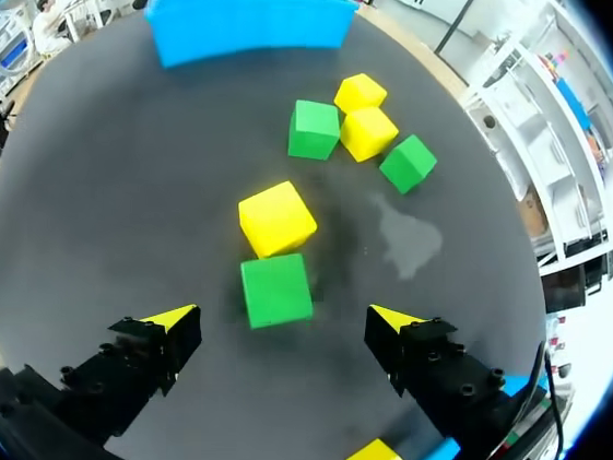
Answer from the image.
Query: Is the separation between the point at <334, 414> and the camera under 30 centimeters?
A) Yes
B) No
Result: A
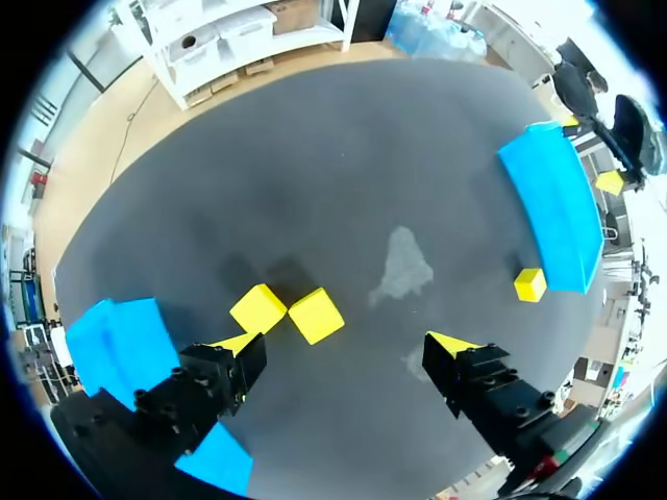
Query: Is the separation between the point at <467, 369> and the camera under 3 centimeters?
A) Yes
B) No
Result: B
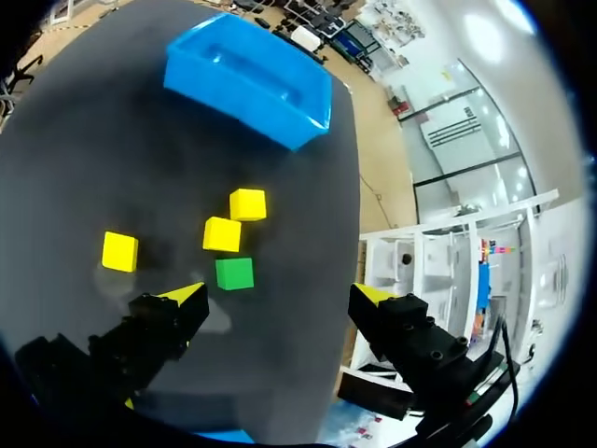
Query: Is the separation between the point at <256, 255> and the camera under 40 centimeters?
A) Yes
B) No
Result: A
